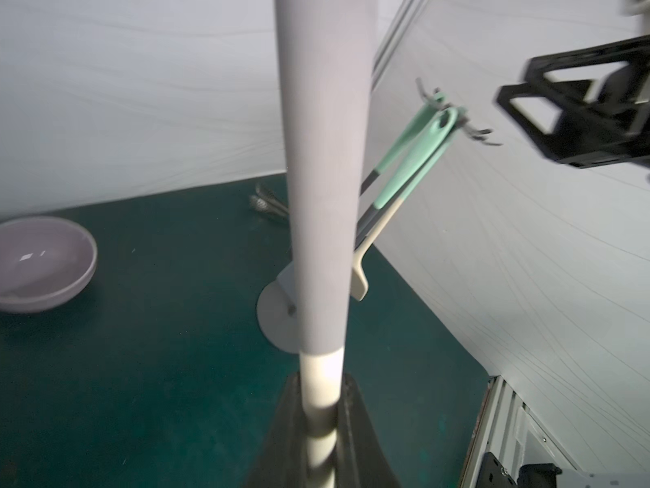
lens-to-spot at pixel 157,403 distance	13.6 inches
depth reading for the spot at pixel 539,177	21.4 inches
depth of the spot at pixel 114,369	13.6 inches
